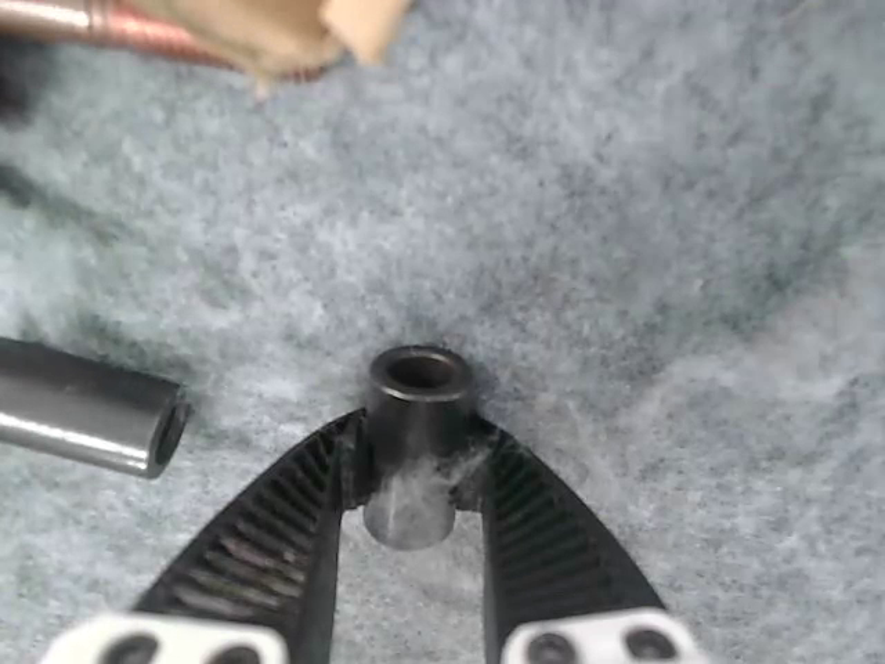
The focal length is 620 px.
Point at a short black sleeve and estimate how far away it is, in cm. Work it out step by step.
Pixel: (412, 490)
Edges: (427, 546), (435, 346)
Size in the image = sqrt((435 - 427)^2 + (546 - 346)^2) = 200 px
True size ≈ 3.7 cm
Distance from the camera = focal length * true size / size in the image = 620 * 3.7 / 200 = 11.5 cm
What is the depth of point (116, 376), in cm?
11.2
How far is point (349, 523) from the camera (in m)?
0.13
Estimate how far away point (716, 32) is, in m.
0.09
